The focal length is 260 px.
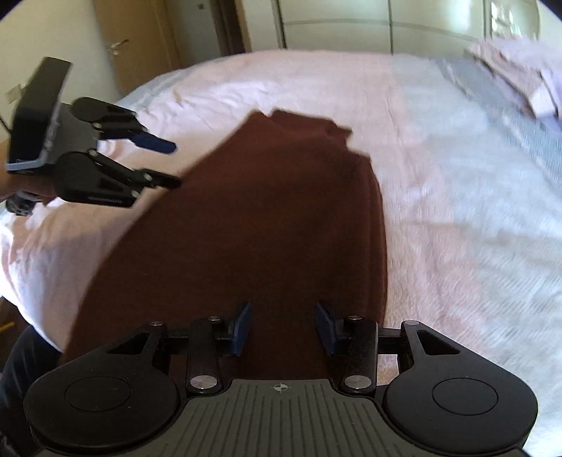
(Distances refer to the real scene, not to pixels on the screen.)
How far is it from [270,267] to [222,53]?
11.936 ft

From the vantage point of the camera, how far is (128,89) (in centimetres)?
158.7

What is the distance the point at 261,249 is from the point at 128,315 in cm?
10.4

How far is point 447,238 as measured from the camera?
0.616 feet

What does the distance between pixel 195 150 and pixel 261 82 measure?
0.395 metres

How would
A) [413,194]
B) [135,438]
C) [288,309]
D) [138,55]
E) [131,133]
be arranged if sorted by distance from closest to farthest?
[135,438] < [288,309] < [413,194] < [131,133] < [138,55]

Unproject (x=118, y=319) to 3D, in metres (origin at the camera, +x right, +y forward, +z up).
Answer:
(-0.114, 0.150, -0.052)

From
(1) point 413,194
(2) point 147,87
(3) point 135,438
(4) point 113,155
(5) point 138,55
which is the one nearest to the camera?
(3) point 135,438

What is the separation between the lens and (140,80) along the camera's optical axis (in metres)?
1.659

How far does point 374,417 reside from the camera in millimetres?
42

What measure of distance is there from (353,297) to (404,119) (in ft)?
1.285

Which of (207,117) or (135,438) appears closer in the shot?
(135,438)

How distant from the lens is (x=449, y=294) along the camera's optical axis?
0.506ft

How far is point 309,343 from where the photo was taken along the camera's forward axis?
0.126 metres

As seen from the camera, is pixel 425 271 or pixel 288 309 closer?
pixel 288 309

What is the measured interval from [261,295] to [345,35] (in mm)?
2169

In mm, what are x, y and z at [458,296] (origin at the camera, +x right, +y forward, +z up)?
(123, 151, -36)

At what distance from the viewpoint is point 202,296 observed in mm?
154

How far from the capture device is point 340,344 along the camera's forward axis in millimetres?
87

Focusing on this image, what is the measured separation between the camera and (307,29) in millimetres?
1544

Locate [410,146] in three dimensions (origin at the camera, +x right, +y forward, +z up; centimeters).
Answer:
(17.5, 31.3, 13.6)

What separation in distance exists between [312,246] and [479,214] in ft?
0.581

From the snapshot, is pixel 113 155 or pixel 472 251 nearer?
pixel 472 251
